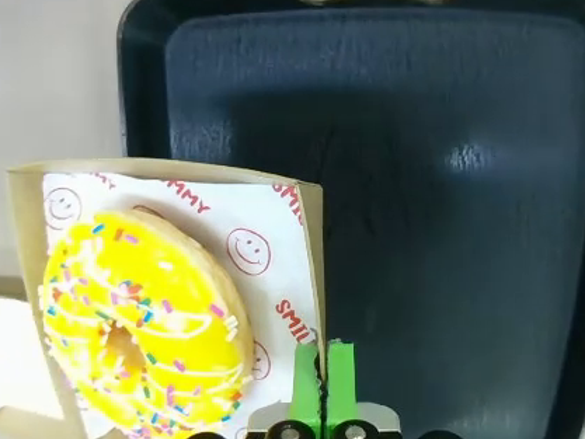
farther from camera: pixel (131, 244) than pixel (543, 86)?
(A) No
(B) Yes
A
farther from camera: the yellow donut at (166, 296) than pixel (104, 142)?
(A) No
(B) Yes
A
farther from camera: pixel (190, 271) than pixel (538, 230)?
(A) No
(B) Yes
A
farther from camera: pixel (171, 260) than pixel (327, 31)?
(A) Yes
(B) No
B
How far apart are pixel (171, 260) and the yellow donut at (166, 296) in real space, point to point?
(A) 0.9 inches
(B) 0.4 inches
B
If you stretched a string from pixel (543, 86) straight to pixel (538, 230), how long would it be?
(A) 0.9 inches
(B) 3.2 inches
(C) 1.7 inches
B
How much is the distance from pixel (327, 31) to pixel (131, 244)?
(A) 7.0 inches
(B) 11.1 inches
A
Give me the direct distance from pixel (104, 142) to pixel (190, 271).
(A) 14.2 inches
(B) 8.3 inches
B
